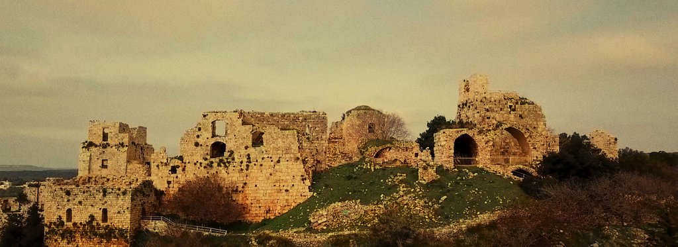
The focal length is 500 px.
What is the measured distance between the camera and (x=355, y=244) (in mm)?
21812

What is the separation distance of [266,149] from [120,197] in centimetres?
803

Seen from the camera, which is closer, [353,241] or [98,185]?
[353,241]

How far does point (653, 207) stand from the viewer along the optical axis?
79.8 ft

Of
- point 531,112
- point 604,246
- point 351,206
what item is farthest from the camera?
point 531,112

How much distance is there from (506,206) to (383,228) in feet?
21.1

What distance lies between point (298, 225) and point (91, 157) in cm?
1474

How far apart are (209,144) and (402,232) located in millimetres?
13665

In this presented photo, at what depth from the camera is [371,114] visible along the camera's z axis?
36.6 m

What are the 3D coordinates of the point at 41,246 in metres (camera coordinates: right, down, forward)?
(-16.32, 6.75, 27.52)

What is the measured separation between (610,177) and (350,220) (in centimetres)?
1384

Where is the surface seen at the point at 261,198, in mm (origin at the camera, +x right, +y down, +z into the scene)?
(-4361, 4194, 28125)

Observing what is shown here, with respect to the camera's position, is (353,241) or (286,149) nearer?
(353,241)

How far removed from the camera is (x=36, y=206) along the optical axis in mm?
32469

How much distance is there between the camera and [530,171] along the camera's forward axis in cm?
2912

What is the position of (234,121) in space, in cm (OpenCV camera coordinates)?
(-613, -12, 2952)

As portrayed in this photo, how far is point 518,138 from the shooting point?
104 feet

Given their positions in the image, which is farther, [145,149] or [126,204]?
[145,149]

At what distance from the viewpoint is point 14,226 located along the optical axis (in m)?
31.8

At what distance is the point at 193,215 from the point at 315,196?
6716 mm

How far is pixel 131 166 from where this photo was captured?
30719mm

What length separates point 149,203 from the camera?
91.7ft

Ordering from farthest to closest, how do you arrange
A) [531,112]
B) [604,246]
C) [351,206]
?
[531,112] > [351,206] > [604,246]
